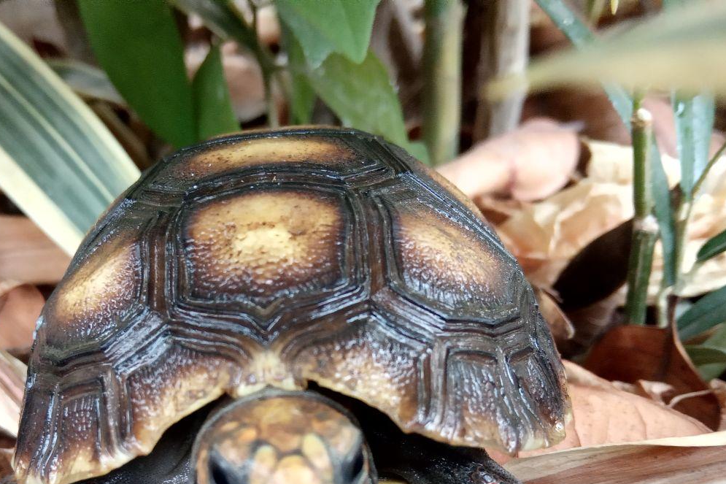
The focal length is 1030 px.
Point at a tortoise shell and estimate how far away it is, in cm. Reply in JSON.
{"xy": [284, 304], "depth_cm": 17.5}
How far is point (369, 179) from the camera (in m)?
0.197
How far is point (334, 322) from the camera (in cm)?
17.3
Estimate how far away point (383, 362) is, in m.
0.171
